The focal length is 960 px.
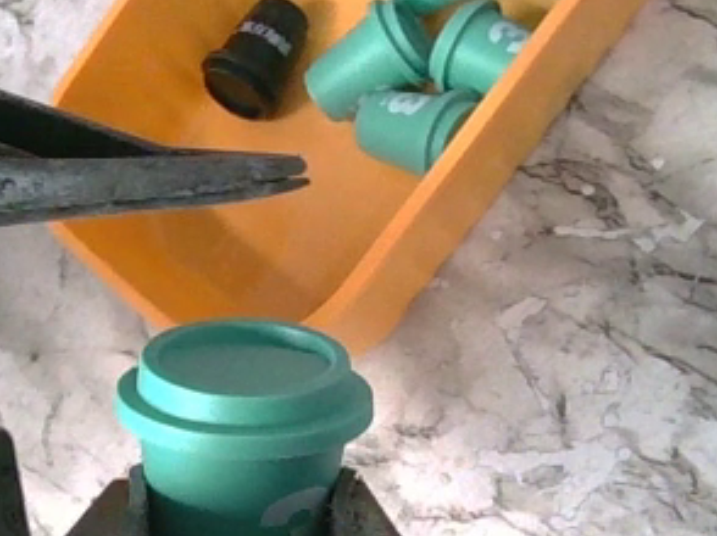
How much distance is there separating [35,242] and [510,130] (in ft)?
0.775

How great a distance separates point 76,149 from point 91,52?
0.743 feet

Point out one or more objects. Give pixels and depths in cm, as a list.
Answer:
- storage basket (530, 93): 32.1 cm

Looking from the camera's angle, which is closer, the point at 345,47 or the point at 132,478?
the point at 132,478

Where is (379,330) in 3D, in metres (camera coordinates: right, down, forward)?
(0.007, 0.022, 0.341)

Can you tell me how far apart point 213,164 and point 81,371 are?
0.956ft

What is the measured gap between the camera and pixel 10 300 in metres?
0.439

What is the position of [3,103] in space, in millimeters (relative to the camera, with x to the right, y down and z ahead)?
(-66, -30, 176)

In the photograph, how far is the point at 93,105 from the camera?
387mm

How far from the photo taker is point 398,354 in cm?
35.6

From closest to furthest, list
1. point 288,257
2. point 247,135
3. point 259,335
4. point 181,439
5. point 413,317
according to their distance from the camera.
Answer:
point 181,439 < point 259,335 < point 413,317 < point 288,257 < point 247,135

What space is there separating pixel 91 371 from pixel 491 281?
0.580ft

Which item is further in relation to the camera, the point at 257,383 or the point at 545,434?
the point at 545,434

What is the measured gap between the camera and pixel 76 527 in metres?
0.112

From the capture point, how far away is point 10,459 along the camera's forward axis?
0.191 m

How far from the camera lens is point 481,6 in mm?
348

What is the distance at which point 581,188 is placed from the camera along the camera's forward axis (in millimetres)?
351

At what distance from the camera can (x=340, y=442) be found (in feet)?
0.408
